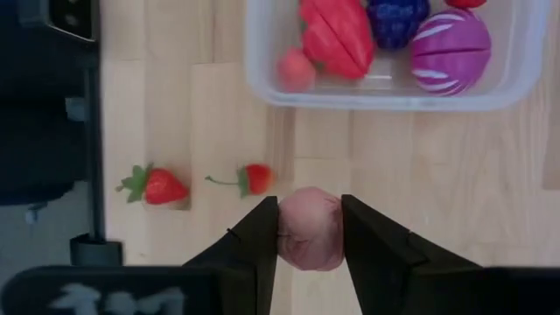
distance the tupperware at (263,52) and the pale pink fruit at (311,241)
[centimetres] Tell me briefly.
That's roughly 13.8 cm.
In this picture, how far from the camera is the pale pink fruit at (311,241) (centimetres)? Tell me briefly.
9.5 cm or so.
How far from the spot at (195,29) is the spot at (350,215) (centimetres)? Tell me briefly.
That's roughly 22.5 cm.
From the camera's point of view, which is nearer: the spot at (371,115) or the tupperware at (263,52)? Tell me briefly.
Going with the tupperware at (263,52).
